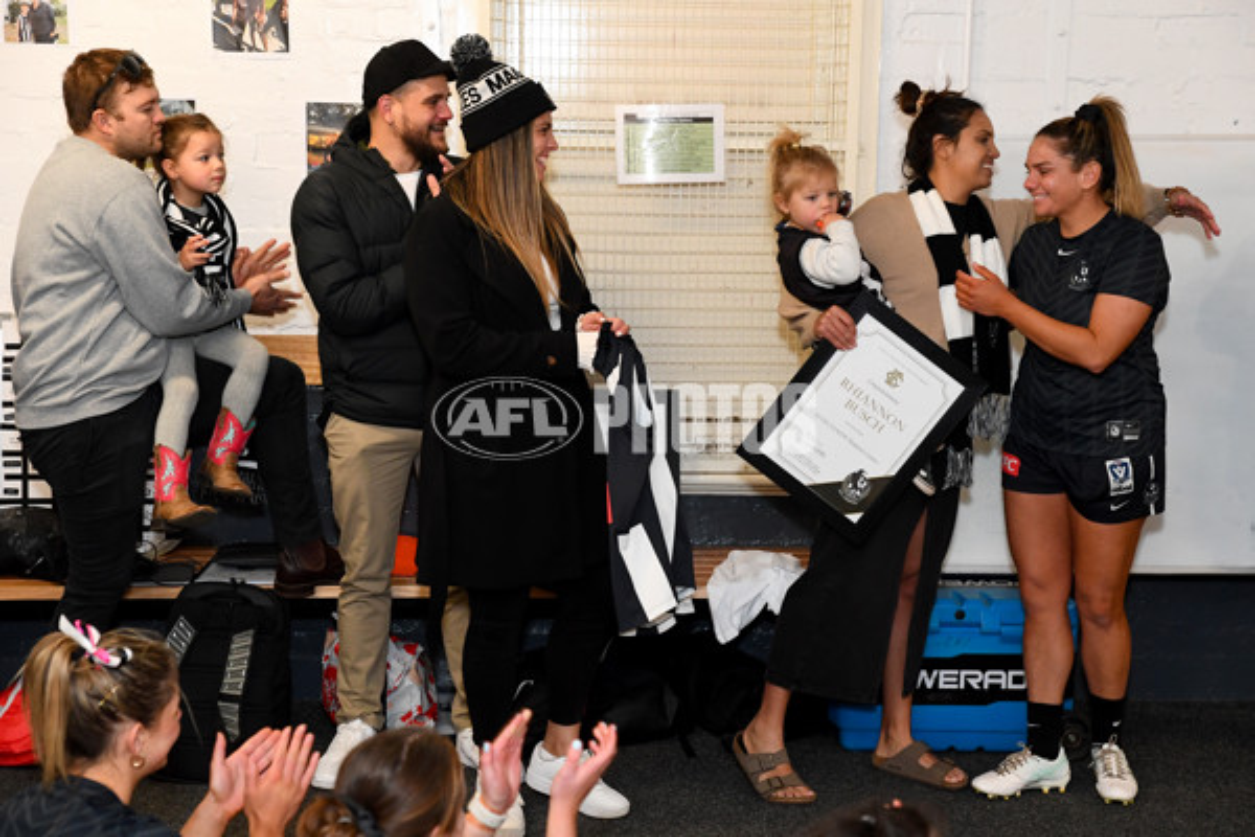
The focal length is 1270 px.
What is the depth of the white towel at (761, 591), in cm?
341.2
